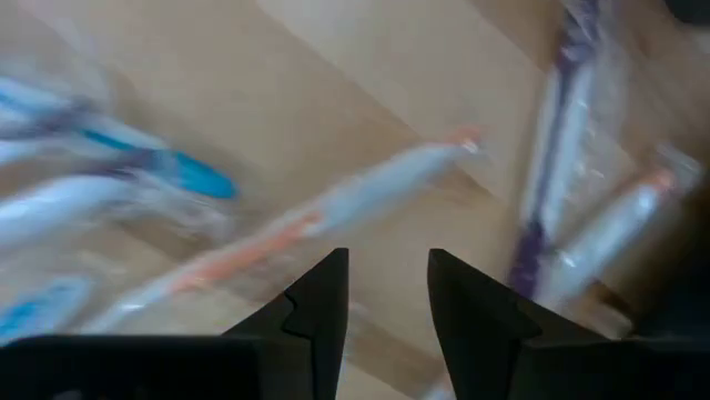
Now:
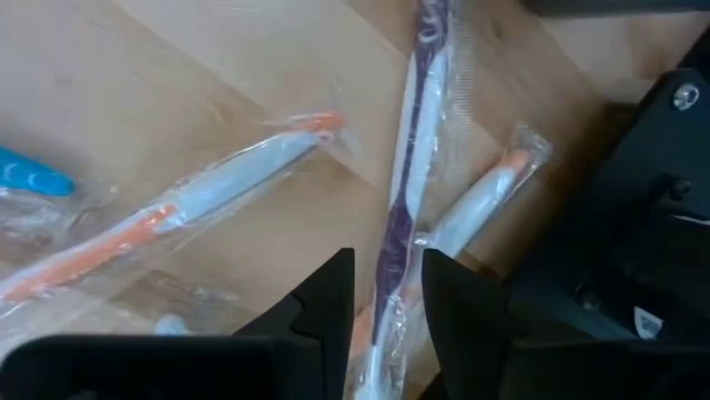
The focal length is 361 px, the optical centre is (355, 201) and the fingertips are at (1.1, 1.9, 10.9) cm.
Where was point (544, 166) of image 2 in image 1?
[695, 186]
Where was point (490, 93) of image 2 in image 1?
[630, 111]
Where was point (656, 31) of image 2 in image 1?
out of view
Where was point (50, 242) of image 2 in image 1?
[209, 241]
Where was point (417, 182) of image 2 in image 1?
[555, 198]
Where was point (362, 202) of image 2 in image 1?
[490, 216]
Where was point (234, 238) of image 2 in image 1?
[368, 246]
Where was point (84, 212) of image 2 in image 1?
[242, 215]
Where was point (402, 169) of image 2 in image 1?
[537, 185]
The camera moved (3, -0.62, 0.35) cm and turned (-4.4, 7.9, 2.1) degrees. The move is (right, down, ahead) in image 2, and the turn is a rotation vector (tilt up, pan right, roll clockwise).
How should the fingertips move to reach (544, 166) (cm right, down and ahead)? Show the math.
Match in image 1: (695, 186)
Lens distortion: small
With the camera's turn undone = (695, 186) rotated by (4.4, -7.9, -2.1) degrees = (612, 151)
Shift in x = 612 - 544 = 68 px
Pixels from centre = 612 - 355 = 257 px
Depth = (focal length * move right - pixels from centre * move ahead) / shift = (361 * 3 - 257 * 0.35) / 68 = (1083 - 89.95) / 68 = 993.05 / 68 = 14.6 cm
Right of the camera = (x - centre x) * depth / focal length = (544 - 355) * 14.6 / 361 = 7.6 cm
Down from the camera = (y - centre y) * depth / focal length = (166 - 201) * 14.6 / 361 = -1.4 cm
Offset = (right, down, depth) - fingertips = (7.6, -1.4, 14.6) - (1.1, 1.9, 10.9) = (6.5, -3.3, 3.7) cm
If I closed now, would that point be between the fingertips? no
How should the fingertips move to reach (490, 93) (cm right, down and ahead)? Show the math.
Match in image 1: (630, 111)
Lens distortion: small
With the camera's turn undone = (630, 111) rotated by (4.4, -7.9, -2.1) degrees = (560, 82)
Shift in x = 560 - 490 = 70 px
Pixels from centre = 560 - 355 = 205 px
Depth = (focal length * move right - pixels from centre * move ahead) / shift = (361 * 3 - 205 * 0.35) / 70 = (1083 - 71.75) / 70 = 1011.25 / 70 = 14.4 cm
Right of the camera = (x - centre x) * depth / focal length = (490 - 355) * 14.4 / 361 = 5.4 cm
Down from the camera = (y - centre y) * depth / focal length = (93 - 201) * 14.4 / 361 = -4.3 cm
Offset = (right, down, depth) - fingertips = (5.4, -4.3, 14.4) - (1.1, 1.9, 10.9) = (4.3, -6.2, 3.5) cm
If I closed now, would that point be between the fingertips? no
